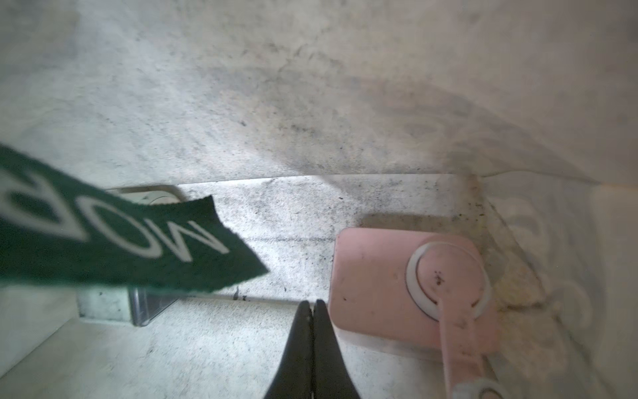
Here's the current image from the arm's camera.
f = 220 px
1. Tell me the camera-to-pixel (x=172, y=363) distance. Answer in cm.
17.3
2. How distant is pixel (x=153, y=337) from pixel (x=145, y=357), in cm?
1.3
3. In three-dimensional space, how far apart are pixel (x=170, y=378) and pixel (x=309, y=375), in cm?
17.1
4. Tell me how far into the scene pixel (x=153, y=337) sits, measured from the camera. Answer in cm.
18.0
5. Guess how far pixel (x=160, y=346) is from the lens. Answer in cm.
17.7
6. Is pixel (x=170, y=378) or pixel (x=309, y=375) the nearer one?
pixel (x=309, y=375)
